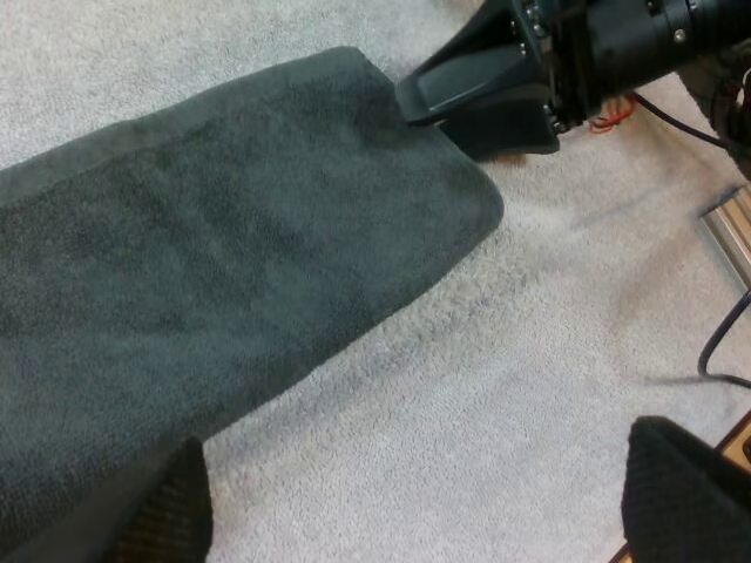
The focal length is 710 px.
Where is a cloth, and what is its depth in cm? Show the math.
Pixel: (185, 270)
Edge pixels: (113, 125), (266, 400)
Apparent span = sqrt((266 - 113)**2 + (400 - 125)**2) = 315 px
Real span ~ 14.5 cm
Distance from the camera = focal length * real span / apparent span = 710 * 14.5 / 315 = 32.7 cm
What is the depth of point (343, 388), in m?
0.34
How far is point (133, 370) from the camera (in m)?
0.30
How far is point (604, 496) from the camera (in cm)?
38.6
